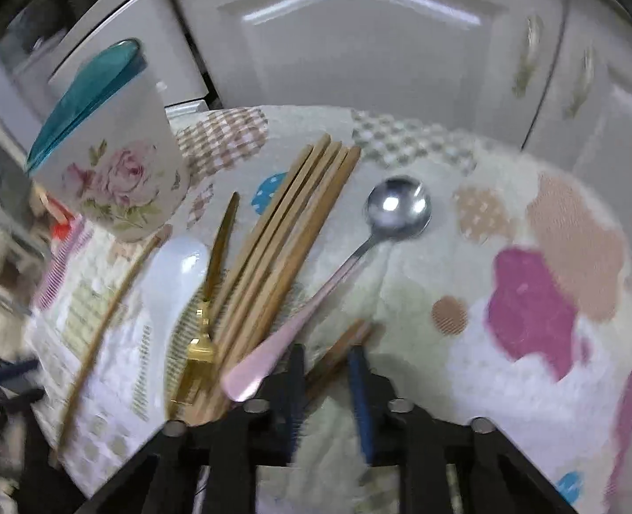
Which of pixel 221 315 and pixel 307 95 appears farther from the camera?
pixel 307 95

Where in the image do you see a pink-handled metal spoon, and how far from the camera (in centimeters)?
[319,299], 14.3 centimeters

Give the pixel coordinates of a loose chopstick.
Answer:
[341, 352]

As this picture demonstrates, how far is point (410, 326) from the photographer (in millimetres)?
129

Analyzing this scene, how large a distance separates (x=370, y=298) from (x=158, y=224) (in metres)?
0.170

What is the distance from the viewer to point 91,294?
0.571 ft

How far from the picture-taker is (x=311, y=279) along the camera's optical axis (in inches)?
5.92

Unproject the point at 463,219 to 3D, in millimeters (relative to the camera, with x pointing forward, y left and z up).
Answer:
(155, -94, 26)

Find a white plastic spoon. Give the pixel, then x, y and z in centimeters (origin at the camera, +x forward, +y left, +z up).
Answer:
(174,277), at (16.4, 9.5, -1.2)

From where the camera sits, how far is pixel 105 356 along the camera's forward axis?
144mm

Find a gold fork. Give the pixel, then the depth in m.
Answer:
[205,321], 0.139 m

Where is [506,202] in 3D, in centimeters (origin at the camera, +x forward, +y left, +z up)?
(15.7, -13.5, 4.3)

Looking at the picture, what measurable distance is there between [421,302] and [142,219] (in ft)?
0.656

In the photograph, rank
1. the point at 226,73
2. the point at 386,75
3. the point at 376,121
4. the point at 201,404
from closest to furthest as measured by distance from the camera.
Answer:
1. the point at 201,404
2. the point at 376,121
3. the point at 386,75
4. the point at 226,73

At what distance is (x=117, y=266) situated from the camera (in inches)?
7.17

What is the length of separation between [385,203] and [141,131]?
161 mm

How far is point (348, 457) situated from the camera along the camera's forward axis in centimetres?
10.1

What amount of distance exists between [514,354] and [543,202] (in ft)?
0.414

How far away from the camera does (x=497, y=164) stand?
6.87 inches

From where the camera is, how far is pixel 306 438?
0.356 ft

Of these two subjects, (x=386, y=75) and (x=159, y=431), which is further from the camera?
(x=386, y=75)
